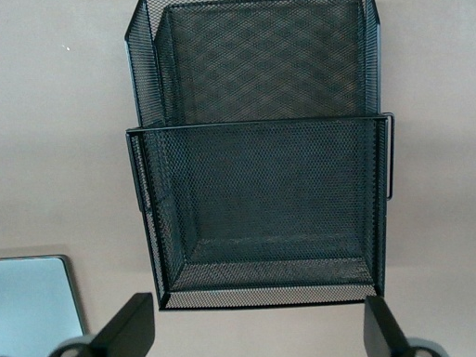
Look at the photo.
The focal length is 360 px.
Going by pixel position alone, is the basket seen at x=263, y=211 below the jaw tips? no
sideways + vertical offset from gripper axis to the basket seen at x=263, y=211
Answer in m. 0.018 to the left, then 0.035 down
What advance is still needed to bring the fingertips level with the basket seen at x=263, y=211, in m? 0.350
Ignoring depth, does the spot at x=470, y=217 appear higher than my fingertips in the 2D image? yes
